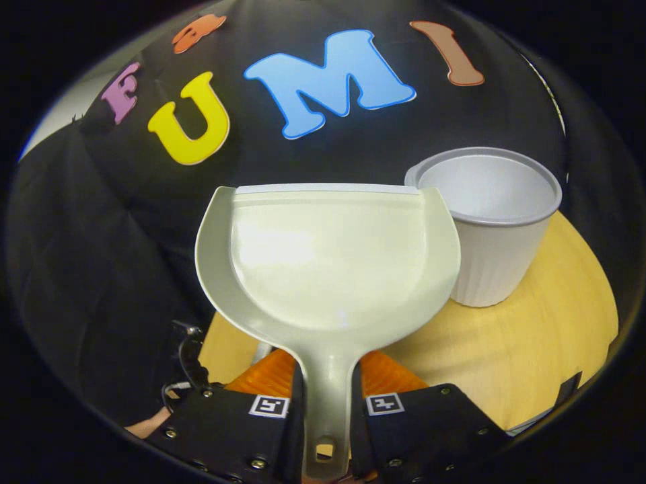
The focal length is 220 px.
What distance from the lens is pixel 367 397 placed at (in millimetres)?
65

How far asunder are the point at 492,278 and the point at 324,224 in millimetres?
255

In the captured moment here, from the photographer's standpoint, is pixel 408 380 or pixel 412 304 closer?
pixel 408 380

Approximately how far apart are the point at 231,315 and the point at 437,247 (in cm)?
14.9

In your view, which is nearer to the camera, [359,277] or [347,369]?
[347,369]

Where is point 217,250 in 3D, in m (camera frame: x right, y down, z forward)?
(-0.078, 0.005, 0.151)

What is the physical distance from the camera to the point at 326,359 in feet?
0.339

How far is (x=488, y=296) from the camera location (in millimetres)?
268

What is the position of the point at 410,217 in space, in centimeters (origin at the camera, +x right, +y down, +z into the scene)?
(6.9, -2.3, 16.6)

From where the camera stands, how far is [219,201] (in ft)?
0.529

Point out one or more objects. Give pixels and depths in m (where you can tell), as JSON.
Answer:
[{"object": "dustpan", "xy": [325, 259], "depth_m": 0.159}, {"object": "desktop", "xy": [530, 343]}, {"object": "garbage bin", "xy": [490, 222], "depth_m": 0.180}]

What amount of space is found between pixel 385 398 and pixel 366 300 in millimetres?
89

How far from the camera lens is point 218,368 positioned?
1.286 ft

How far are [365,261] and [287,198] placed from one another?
0.081 metres

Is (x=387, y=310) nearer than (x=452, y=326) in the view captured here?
Yes

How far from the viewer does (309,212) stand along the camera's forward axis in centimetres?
16.8

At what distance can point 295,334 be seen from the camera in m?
0.129

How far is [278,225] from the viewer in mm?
167
